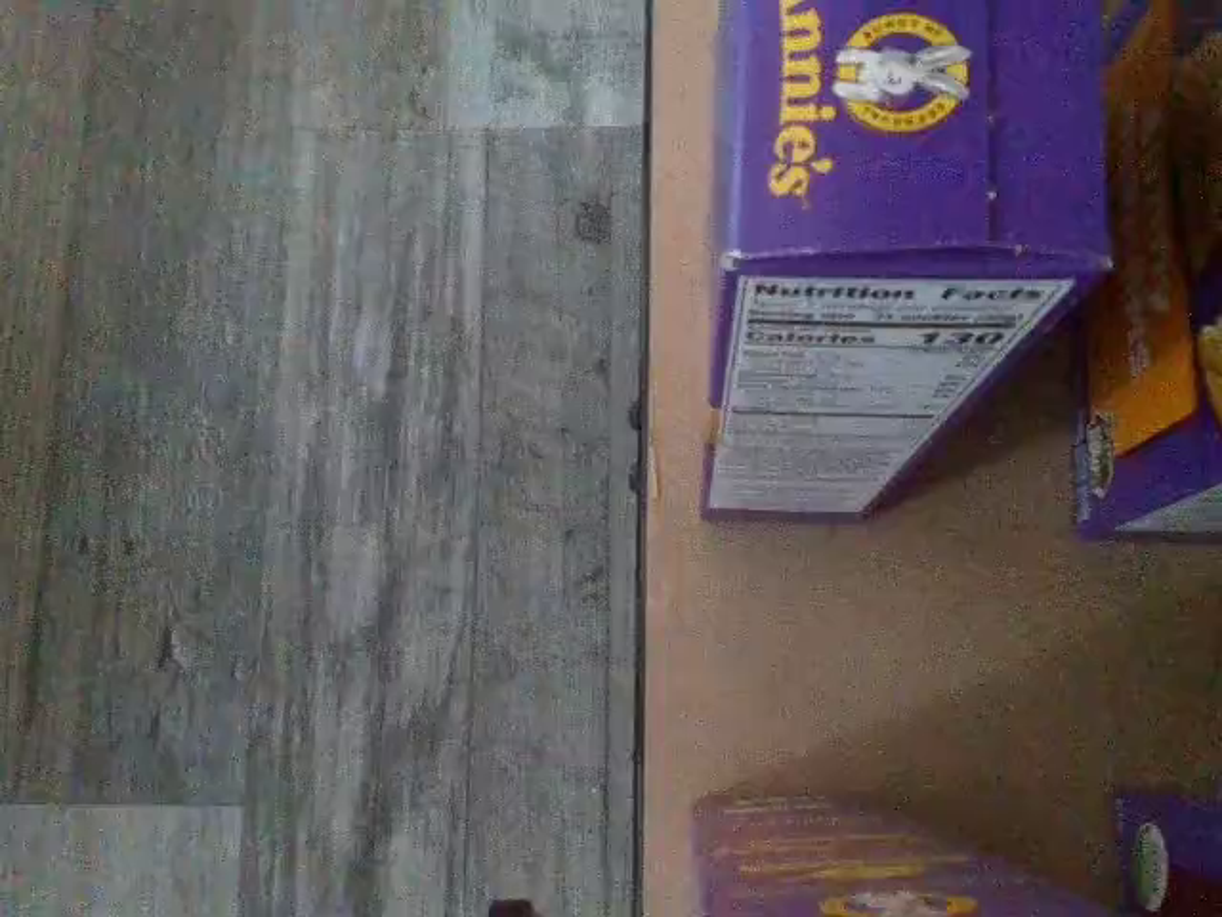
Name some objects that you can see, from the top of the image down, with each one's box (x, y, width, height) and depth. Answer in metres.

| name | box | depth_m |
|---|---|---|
| purple cracker box | [705, 0, 406, 518] | 0.139 |
| purple cracker box | [1075, 0, 147, 539] | 0.276 |
| purple cracker box | [1115, 793, 107, 124] | 0.276 |
| purple cracker box | [695, 797, 416, 120] | 0.192 |

